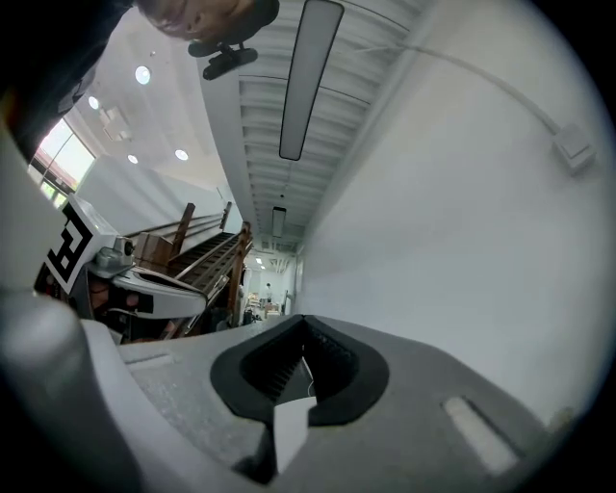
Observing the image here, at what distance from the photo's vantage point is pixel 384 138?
0.734m

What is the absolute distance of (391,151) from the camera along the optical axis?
0.675 meters

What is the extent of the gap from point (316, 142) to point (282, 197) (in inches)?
47.28

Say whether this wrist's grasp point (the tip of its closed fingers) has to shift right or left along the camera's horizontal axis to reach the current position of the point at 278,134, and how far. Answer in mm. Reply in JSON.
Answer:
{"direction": "left", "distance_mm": 235}

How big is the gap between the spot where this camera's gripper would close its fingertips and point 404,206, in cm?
71.0

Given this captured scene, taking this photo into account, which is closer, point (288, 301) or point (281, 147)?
point (281, 147)

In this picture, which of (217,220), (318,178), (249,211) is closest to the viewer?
(318,178)

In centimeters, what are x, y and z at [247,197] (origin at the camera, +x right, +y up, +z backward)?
(-86.7, 73.4, -222.9)

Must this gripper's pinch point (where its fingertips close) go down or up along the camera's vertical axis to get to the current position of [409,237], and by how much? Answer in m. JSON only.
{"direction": "up", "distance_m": 0.079}

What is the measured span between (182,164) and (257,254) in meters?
2.880

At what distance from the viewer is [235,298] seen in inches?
99.67

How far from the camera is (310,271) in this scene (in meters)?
2.353

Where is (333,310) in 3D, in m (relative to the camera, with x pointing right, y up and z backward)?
(0.282, -0.596, -1.216)

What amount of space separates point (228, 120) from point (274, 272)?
3552 mm

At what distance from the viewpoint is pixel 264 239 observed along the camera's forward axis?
3.975 meters

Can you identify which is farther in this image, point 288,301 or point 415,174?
point 288,301

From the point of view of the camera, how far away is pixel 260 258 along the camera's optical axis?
13.121 feet

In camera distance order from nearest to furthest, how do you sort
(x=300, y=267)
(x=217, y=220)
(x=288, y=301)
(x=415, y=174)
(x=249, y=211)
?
(x=415, y=174)
(x=249, y=211)
(x=300, y=267)
(x=288, y=301)
(x=217, y=220)

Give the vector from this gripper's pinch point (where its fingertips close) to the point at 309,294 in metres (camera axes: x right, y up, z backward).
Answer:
(0.128, -0.739, -2.102)

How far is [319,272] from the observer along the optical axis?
73.13 inches

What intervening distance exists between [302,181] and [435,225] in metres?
1.853

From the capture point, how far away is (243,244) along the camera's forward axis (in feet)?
9.555

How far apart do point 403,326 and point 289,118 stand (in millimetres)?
1397

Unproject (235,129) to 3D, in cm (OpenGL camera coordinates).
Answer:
(-65.1, 112.0, -115.1)

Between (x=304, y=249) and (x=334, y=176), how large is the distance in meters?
1.815

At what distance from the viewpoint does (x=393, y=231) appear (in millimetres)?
649

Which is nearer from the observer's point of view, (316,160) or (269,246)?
(316,160)
